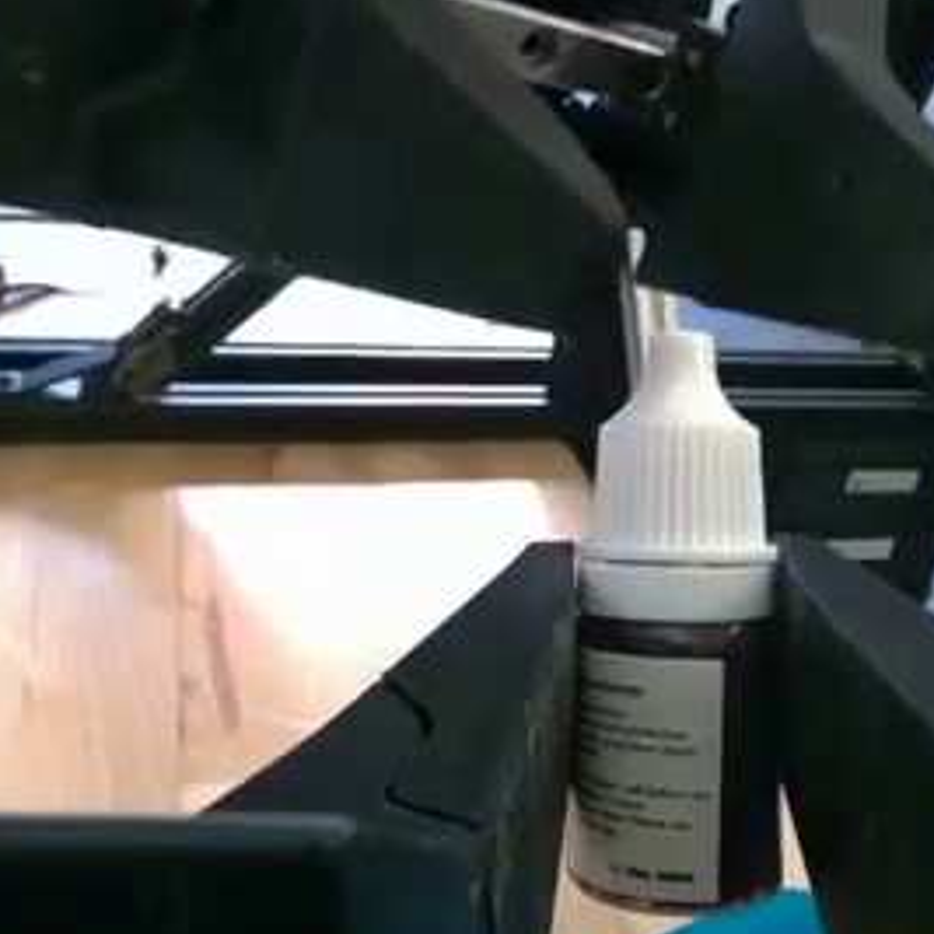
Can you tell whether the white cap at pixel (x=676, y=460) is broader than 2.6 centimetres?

No

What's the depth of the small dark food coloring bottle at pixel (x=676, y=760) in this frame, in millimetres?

93 millimetres

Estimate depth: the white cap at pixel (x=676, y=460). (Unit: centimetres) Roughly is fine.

10 centimetres

